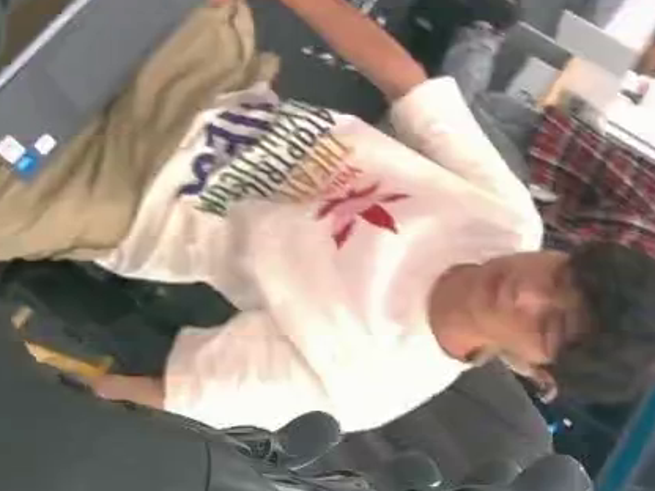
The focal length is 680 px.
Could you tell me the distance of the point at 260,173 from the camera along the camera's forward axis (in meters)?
0.986

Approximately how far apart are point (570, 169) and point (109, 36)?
1941mm

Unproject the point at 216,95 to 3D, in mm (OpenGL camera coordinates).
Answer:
(-150, 209, -1004)

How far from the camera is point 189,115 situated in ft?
3.224

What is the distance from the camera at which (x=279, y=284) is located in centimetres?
91.5

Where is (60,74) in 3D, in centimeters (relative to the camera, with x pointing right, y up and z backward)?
(-21.9, 14.1, -61.7)

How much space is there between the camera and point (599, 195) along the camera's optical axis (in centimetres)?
225.0

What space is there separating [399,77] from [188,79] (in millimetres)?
291

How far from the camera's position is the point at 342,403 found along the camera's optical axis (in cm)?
86.7

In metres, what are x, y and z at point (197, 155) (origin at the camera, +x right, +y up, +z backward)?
(-0.176, 0.125, -1.003)

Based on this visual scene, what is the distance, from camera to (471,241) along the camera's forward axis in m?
0.880

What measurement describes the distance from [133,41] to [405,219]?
39.0cm

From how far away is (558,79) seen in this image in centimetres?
282.8

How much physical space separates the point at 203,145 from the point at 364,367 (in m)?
0.390

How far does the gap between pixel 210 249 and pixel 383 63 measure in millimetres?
365

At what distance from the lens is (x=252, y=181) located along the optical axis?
3.243 ft

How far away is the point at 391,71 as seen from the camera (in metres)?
0.998
